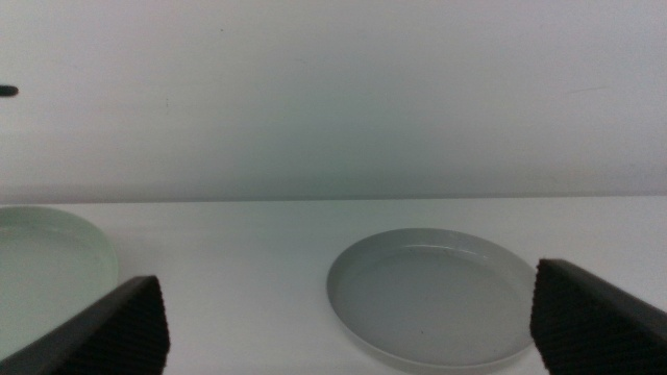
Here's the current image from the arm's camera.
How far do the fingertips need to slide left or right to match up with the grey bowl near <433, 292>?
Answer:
Right 88 mm
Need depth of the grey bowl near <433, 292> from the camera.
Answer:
About 443 mm
